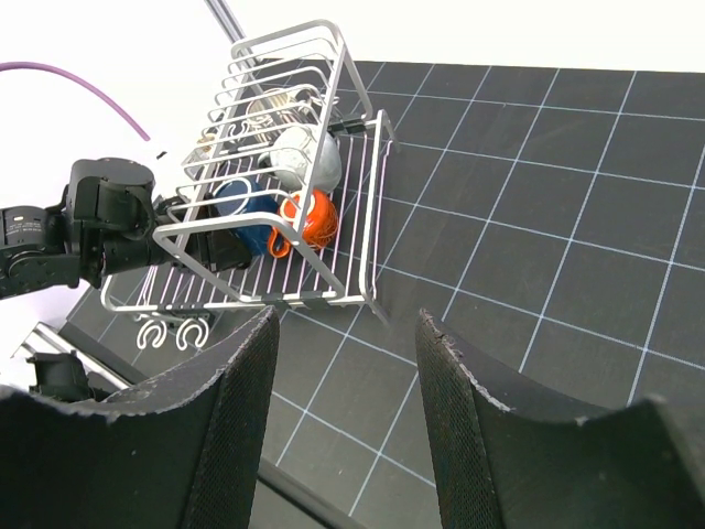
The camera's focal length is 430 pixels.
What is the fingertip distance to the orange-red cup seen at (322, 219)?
42.7 centimeters away.
